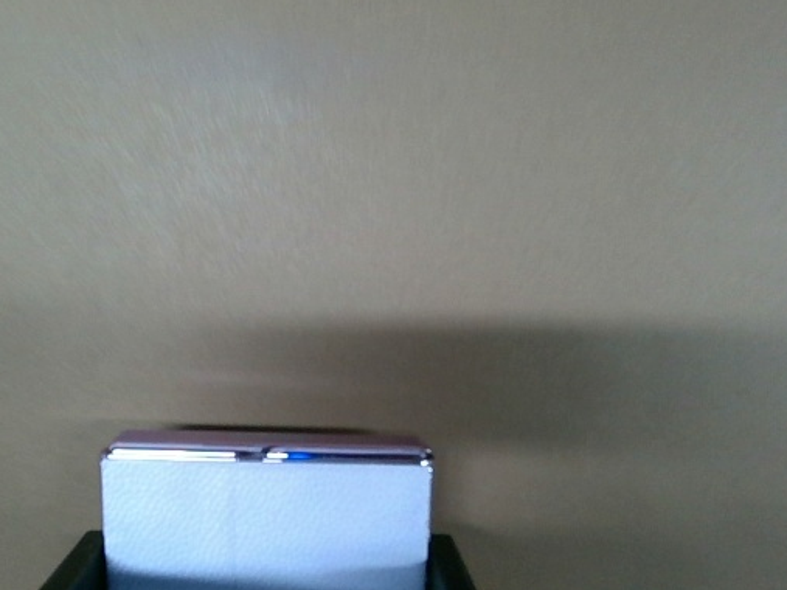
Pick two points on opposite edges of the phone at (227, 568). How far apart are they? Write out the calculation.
Physical size ~ 7.2 cm
Endpoints: (107, 568), (424, 568)
Apparent size = 424 - 107 = 317 px
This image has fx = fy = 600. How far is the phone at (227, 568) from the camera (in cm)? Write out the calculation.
Distance = focal length * physical size / apparent size = 600 * 7.2 / 317 = 13.6 cm
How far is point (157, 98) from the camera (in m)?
0.154
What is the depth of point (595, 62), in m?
0.145
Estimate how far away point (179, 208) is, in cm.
15.7
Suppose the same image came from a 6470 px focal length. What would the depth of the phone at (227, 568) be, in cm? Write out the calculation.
Distance = focal length * physical size / apparent size = 6470 * 7.2 / 317 = 147.0 cm
